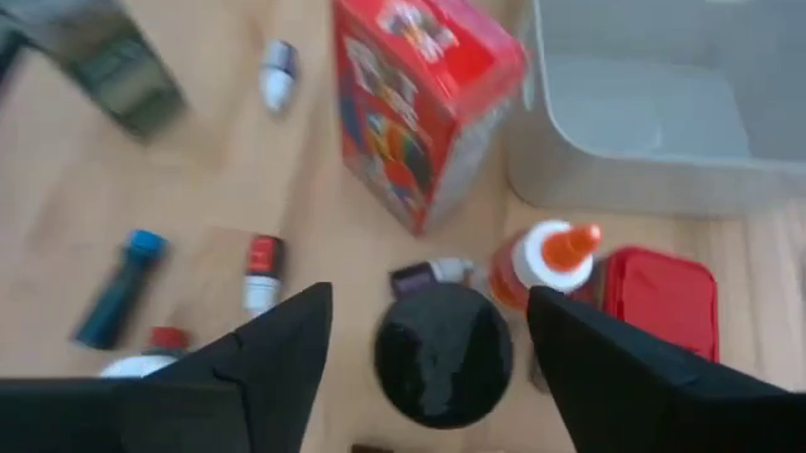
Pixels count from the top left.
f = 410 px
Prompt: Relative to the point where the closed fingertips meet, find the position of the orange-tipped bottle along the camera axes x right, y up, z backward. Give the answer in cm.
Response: 4.4, 0.7, -4.8

